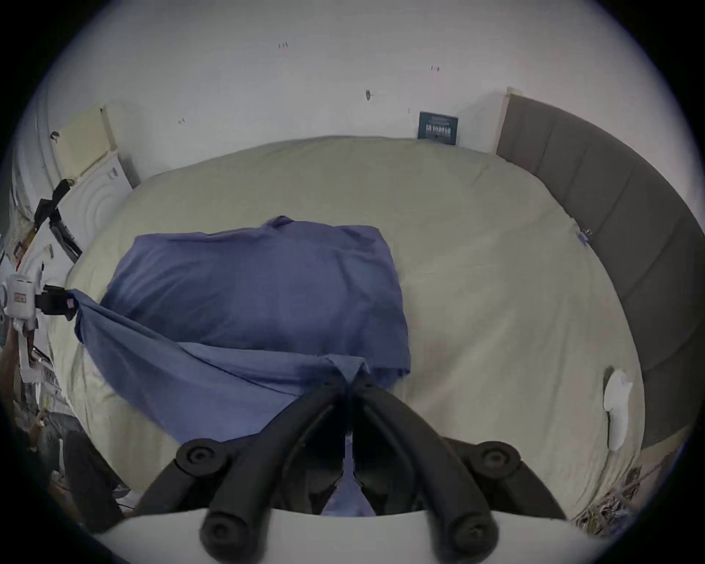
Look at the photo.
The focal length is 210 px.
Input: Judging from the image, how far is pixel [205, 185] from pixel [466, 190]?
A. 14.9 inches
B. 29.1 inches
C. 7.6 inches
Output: B
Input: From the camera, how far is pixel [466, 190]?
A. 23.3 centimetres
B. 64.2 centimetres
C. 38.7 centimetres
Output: C
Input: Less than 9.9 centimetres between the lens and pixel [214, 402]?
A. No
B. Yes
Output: A
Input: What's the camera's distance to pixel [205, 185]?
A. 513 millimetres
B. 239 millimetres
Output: A
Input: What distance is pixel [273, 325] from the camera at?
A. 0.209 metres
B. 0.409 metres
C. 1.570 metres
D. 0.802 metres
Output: A
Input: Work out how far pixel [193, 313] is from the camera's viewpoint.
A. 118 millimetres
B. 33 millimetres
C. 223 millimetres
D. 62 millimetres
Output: C
